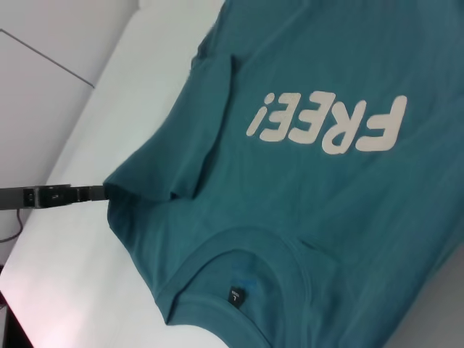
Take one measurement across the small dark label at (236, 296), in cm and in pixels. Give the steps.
Real span ≈ 1.6 cm
Endpoints: (234, 306), (238, 288)
Apparent span = sqrt((238 - 234)^2 + (306 - 288)^2) = 18 px
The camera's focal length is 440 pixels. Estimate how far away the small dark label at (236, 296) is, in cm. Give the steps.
Distance = focal length * real span / apparent span = 440 * 1.6 / 18 = 39.1 cm
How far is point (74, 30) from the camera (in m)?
0.879
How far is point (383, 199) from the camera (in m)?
0.324
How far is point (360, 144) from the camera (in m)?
0.361
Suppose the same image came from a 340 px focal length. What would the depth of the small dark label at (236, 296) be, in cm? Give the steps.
Distance = focal length * real span / apparent span = 340 * 1.6 / 18 = 30.2 cm
